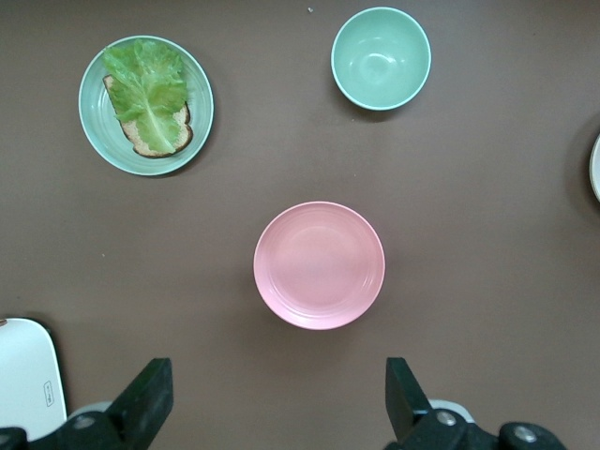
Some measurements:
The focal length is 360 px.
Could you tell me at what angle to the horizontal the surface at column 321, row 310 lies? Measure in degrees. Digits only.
34

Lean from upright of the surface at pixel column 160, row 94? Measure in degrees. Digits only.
66

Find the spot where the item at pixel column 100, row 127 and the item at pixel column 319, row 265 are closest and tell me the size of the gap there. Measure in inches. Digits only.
6.0

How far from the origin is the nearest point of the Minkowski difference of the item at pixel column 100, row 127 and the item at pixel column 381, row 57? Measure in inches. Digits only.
7.0

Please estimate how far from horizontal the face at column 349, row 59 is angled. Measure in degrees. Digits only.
24

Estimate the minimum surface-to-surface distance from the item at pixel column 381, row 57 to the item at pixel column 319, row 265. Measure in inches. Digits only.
5.6

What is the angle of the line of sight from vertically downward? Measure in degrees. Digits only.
5

